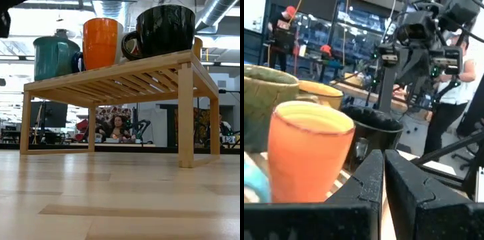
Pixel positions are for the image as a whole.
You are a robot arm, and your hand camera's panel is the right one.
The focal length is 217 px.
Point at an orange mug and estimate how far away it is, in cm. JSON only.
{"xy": [311, 157], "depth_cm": 21.2}
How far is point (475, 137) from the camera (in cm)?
78.7
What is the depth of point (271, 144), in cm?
21.8
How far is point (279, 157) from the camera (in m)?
0.215
